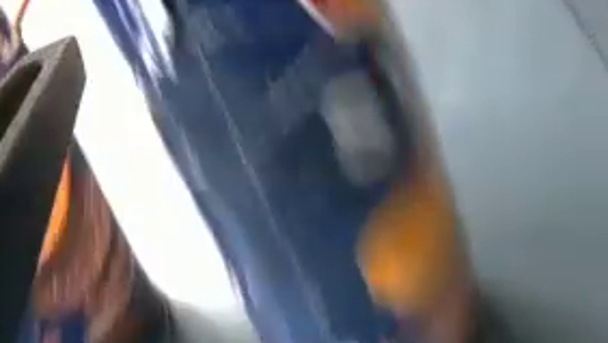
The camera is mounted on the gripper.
Operator: Could you tell me how far apart the spot at x=380, y=119 and the spot at x=255, y=160 really are, in inches?
Robot: 1.0 in.
Operator: How far would I have to move to get from the spot at x=343, y=316 to the spot at x=192, y=141 in a straight line, in inches?
Robot: 2.2 in.
Operator: Along the viewing direction, how far away is the spot at x=330, y=48, in inches?
Robot: 5.1 in.
Operator: Distance of the spot at x=192, y=141 from the lens, in inches?
Robot: 5.6 in.
Operator: Report the depth value at the spot at x=380, y=119. Measure in inches.
Robot: 5.6 in.
Operator: camera to the spot at x=343, y=316 distance pls
Measure in inches.
Robot: 6.6 in.
Operator: Let me know the depth of the spot at x=255, y=160. Measure in inches.
Robot: 5.5 in.
